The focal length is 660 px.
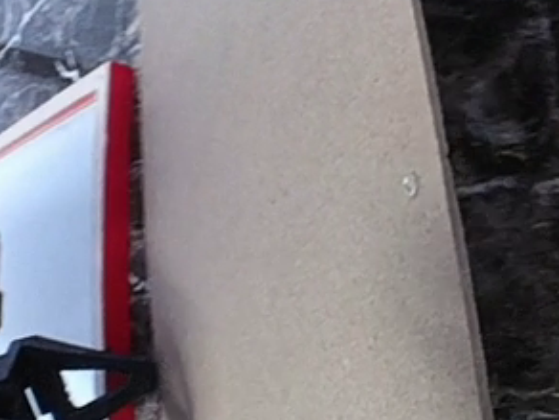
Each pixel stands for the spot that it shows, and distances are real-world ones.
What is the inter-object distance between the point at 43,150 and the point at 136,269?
0.612 ft

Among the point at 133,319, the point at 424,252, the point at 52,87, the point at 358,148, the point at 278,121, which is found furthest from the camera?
the point at 52,87

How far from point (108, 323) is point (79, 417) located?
6.3 centimetres

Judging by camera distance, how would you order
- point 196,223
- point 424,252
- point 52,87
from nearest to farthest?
1. point 424,252
2. point 196,223
3. point 52,87

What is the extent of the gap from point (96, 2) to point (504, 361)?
1.387ft

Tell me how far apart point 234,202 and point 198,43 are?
85 mm

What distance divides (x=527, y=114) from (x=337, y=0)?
0.101m

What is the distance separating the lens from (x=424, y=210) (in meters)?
0.120

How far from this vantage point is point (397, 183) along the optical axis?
129mm

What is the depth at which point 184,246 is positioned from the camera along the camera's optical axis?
30.1 cm

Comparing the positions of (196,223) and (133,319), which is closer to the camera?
(196,223)

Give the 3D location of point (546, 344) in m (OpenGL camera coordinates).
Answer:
(0.088, -0.047, -0.206)

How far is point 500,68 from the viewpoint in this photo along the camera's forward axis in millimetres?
227

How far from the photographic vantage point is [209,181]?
0.258 meters

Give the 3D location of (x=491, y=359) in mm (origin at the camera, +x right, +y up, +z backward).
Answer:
(74, -54, -221)

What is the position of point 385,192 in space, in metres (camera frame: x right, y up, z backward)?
(0.022, 0.003, -0.133)

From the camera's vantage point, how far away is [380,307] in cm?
13.7

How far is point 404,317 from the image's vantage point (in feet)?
0.420

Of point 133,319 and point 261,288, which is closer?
point 261,288

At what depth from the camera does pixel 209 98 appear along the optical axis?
257 millimetres

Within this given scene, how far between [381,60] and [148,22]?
0.285 metres

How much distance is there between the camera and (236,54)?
8.82 inches

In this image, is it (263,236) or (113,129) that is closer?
(263,236)
